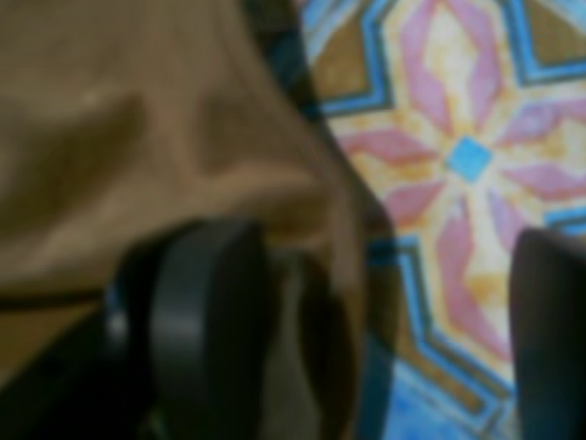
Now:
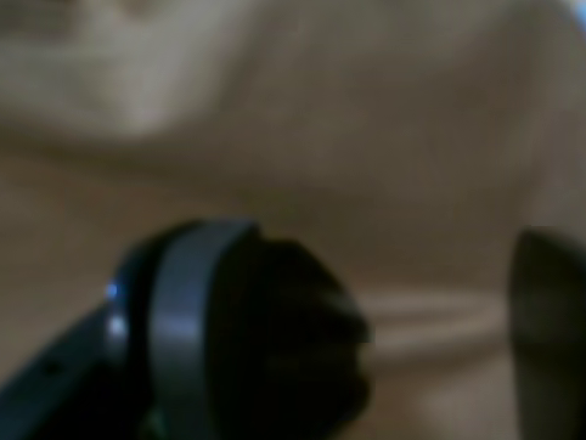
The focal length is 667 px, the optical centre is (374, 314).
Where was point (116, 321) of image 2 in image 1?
on the gripper
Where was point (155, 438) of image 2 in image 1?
on the gripper
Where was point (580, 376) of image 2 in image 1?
on the gripper
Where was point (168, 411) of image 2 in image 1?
on the gripper
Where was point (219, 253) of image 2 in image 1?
on the gripper
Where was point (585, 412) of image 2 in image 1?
on the gripper
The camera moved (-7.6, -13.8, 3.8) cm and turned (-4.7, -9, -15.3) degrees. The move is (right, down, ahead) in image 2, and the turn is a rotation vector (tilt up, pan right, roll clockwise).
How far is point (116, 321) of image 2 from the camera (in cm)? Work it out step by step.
Match in image 1: it moves with the camera, so can't triangulate
Depth ≈ 8.2 cm
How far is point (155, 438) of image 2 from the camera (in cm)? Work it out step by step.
Match in image 1: it moves with the camera, so can't triangulate
Depth ≈ 8.9 cm
